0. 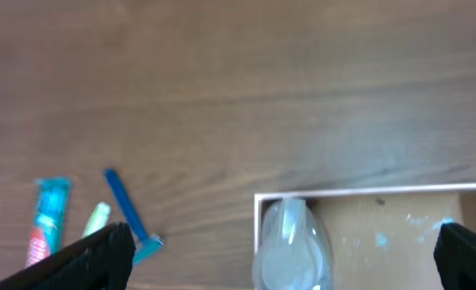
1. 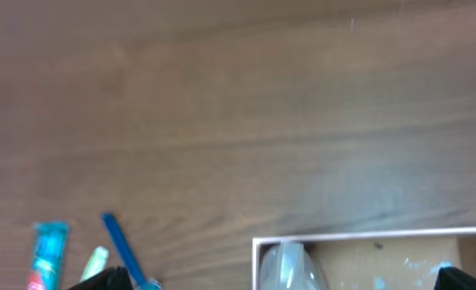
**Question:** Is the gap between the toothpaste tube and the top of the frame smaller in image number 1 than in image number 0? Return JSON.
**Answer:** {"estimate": "no"}

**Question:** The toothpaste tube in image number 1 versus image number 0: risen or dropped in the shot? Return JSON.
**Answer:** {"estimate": "dropped"}

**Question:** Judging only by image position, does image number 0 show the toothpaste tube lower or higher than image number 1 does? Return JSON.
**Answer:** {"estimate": "higher"}

